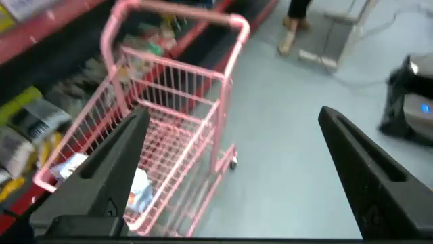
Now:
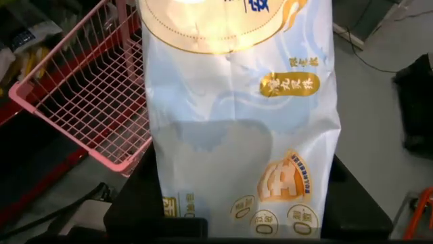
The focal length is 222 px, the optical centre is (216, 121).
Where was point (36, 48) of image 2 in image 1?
[50, 135]
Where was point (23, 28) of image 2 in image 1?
[38, 121]
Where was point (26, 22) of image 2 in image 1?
[40, 116]
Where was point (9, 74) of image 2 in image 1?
[29, 161]
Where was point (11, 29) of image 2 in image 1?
[29, 124]
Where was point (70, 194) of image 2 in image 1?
out of view
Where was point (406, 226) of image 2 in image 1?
out of view
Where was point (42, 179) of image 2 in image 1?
out of view
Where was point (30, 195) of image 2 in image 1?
out of view
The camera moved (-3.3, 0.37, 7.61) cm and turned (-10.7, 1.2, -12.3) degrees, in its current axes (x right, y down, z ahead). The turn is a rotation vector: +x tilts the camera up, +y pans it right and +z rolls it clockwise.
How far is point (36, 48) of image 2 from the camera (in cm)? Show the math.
In image 1: (50, 135)
Lens distortion: small
Corrected for the turn = (50, 135) rotated by (10.7, -1.2, 12.3) degrees = (44, 56)
Shift in x = 44 - 36 = 8 px, too small to triangulate
Depth ~ 67.1 cm
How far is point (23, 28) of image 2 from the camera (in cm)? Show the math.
In image 1: (38, 121)
Lens distortion: small
Corrected for the turn = (38, 121) rotated by (10.7, -1.2, 12.3) degrees = (33, 38)
Shift in x = 33 - 23 = 10 px
Pixels from centre = 33 - 216 = -183 px
Depth = (focal length * move right - pixels from centre * move ahead) / shift = (222 * (-3.3) - (-183) * 7.61) / 10 = (-732.6 - (-1392.63)) / 10 = 660.03 / 10 = 66.0 cm
